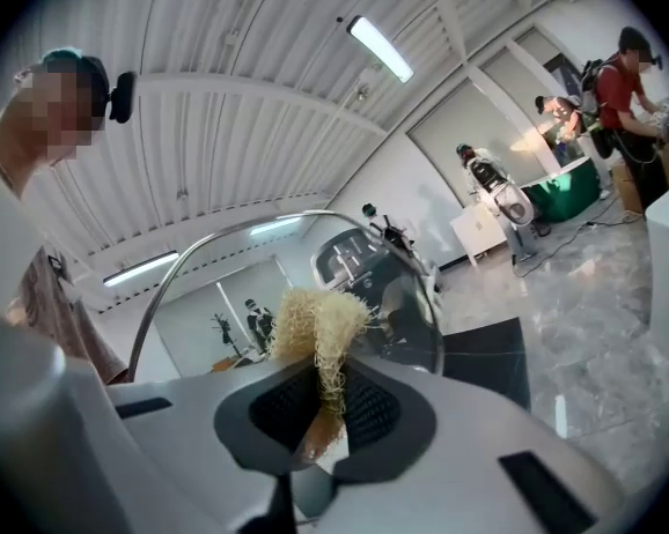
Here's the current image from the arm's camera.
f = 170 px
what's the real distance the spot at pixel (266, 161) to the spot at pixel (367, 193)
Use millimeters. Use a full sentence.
The Euclidean distance from the spot at pixel (266, 161) to the spot at pixel (367, 193) measures 2205 millimeters.
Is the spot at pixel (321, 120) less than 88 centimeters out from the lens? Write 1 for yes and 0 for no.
0
